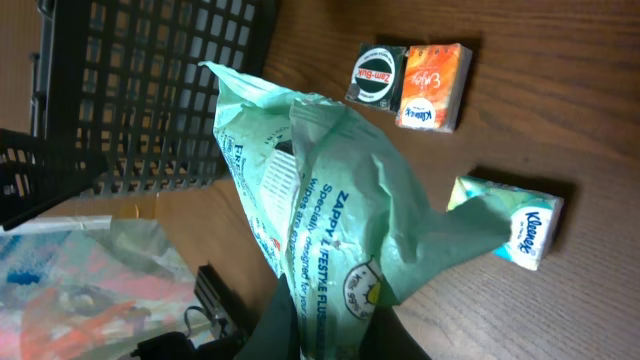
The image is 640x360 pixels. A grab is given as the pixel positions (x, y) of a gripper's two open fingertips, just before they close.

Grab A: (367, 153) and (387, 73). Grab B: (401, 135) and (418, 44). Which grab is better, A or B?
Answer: B

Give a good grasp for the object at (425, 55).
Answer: [[393, 131], [418, 42]]

